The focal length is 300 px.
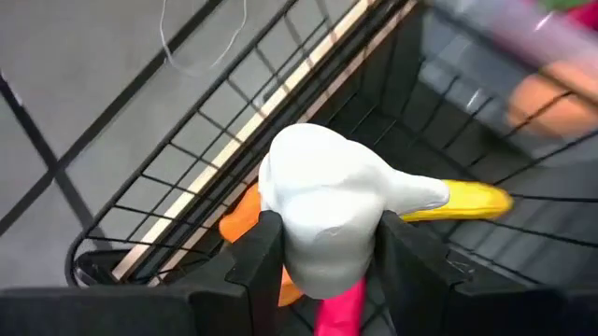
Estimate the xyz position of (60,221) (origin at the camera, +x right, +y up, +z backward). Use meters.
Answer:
(-1.151, -0.243, -1.427)

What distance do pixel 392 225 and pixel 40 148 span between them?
6.594 feet

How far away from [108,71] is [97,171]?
518 mm

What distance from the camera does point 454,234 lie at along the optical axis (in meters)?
0.257

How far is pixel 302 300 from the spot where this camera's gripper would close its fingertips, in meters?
0.193

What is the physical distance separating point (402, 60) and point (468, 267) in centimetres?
27.0

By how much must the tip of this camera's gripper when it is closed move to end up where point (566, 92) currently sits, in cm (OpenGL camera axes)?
(12.8, 6.0, -4.6)

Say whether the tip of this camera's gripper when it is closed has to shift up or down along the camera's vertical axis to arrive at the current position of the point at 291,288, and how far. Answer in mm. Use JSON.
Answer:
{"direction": "down", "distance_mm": 71}

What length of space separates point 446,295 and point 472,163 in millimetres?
231

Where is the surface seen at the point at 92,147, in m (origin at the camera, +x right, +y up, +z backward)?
(-1.024, 0.116, -1.465)

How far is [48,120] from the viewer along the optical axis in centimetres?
157.2

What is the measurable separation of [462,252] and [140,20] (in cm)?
180.5

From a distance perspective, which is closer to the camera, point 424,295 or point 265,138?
point 424,295

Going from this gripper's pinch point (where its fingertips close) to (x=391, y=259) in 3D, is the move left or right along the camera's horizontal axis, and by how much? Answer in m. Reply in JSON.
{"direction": "right", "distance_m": 0.018}

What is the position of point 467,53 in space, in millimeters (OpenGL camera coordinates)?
(153, 108, -277)

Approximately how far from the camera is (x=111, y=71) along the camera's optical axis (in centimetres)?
152.0

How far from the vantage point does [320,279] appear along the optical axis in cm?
10.3

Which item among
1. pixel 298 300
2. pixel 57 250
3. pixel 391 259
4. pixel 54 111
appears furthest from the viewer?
pixel 54 111

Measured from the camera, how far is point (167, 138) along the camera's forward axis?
0.634ft

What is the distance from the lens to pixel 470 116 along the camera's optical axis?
0.270 m

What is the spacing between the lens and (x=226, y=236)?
265 mm

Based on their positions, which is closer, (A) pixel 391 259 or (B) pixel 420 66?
(A) pixel 391 259

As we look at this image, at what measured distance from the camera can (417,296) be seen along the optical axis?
3.07 inches

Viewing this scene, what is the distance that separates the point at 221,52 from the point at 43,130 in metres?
1.060

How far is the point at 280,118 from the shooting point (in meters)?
0.296

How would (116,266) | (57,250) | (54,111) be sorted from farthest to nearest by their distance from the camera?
(54,111) > (57,250) > (116,266)

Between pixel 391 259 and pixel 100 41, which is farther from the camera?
pixel 100 41
